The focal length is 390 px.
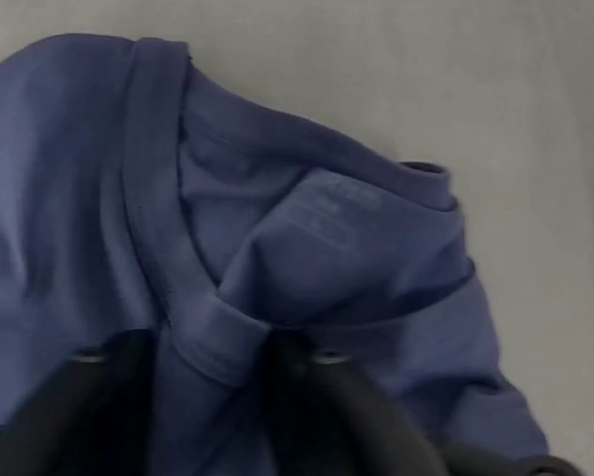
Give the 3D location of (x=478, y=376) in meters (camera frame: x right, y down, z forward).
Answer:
(0.065, 0.050, 0.125)

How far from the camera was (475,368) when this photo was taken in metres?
0.124

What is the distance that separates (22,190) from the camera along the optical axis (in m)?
0.093

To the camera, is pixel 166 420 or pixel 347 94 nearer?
pixel 166 420

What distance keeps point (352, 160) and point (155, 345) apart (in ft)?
0.263

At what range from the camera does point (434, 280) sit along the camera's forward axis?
0.124 m

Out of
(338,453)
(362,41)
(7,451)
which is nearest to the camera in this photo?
(7,451)

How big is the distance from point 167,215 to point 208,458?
0.248ft

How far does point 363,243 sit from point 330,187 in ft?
0.063

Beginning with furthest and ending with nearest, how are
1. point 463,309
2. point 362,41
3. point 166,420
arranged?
point 362,41, point 463,309, point 166,420

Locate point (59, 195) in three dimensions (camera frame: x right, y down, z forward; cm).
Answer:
(-6.9, -1.1, 9.9)

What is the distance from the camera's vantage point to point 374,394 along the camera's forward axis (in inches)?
3.11

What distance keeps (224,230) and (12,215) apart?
0.065 meters

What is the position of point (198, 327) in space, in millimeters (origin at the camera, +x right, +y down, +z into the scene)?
(-26, 25, 105)

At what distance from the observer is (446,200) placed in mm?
127

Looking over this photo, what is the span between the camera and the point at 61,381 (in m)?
0.070

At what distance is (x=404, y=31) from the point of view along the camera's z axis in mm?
153

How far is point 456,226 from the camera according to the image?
12.6cm

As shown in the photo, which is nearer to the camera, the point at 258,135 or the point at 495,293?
the point at 258,135

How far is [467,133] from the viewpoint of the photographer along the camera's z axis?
150 millimetres

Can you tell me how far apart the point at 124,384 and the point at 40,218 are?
5.5cm
